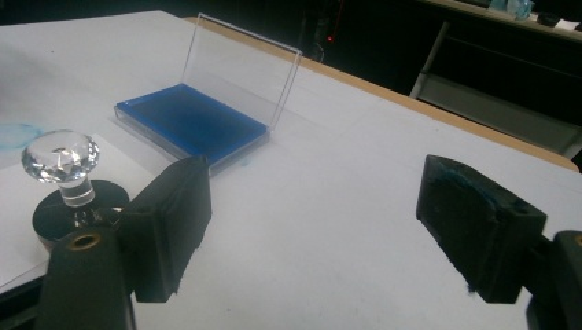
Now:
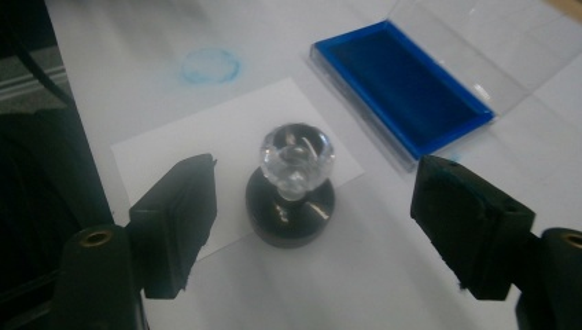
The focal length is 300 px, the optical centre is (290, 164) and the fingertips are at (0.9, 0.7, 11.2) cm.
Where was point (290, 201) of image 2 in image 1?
[79, 207]
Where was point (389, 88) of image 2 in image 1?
[185, 125]
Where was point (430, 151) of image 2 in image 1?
[216, 160]
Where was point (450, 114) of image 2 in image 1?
[235, 133]
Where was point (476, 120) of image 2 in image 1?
[256, 133]
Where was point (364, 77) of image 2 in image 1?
[163, 121]
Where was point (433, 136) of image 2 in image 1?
[222, 149]
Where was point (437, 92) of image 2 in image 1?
[224, 122]
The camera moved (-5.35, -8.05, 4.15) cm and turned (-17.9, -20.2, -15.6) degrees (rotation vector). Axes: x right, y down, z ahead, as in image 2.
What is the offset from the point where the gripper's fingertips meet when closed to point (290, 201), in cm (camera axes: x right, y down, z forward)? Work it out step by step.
Same point in image 1: (79, 207)
Lens distortion: small
With the camera's turn undone = (79, 207) rotated by (17.9, 20.2, 15.6) degrees = (215, 75)
Disparity in y = 75 - 201 = -126 px
Pixels from centre = 75 - 164 = -89 px
Depth = (focal length * move down - pixels from centre * move ahead) / disparity = (300 * (-8.05) - (-89) * 4.15) / (-126) = (-2415 - (-369.35)) / (-126) = -2045.65 / (-126) = 16.2 cm
Right of the camera = (x - centre x) * depth / focal length = (290 - 290) * 16.2 / 300 = 0.0 cm
Down from the camera = (y - centre y) * depth / focal length = (201 - 164) * 16.2 / 300 = 2.0 cm
From the fingertips = (right, down, depth) - fingertips = (0.0, 2.0, 16.2) - (0.9, 0.7, 11.2) = (-0.9, 1.3, 5.0) cm
Between the fingers? no
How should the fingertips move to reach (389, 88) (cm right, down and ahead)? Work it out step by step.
Same point in image 1: (185, 125)
Lens distortion: small
With the camera's turn undone = (185, 125) rotated by (17.9, 20.2, 15.6) degrees = (318, 13)
Disparity in y = 13 - 88 = -75 px
Pixels from centre = 13 - 164 = -151 px
Depth = (focal length * move down - pixels from centre * move ahead) / disparity = (300 * (-8.05) - (-151) * 4.15) / (-75) = (-2415 - (-626.65)) / (-75) = -1788.35 / (-75) = 23.8 cm
Right of the camera = (x - centre x) * depth / focal length = (389 - 290) * 23.8 / 300 = 7.9 cm
Down from the camera = (y - centre y) * depth / focal length = (88 - 164) * 23.8 / 300 = -6.0 cm
From the fingertips = (right, down, depth) - fingertips = (7.9, -6.0, 23.8) - (0.9, 0.7, 11.2) = (7.0, -6.7, 12.6) cm
Between the fingers? no
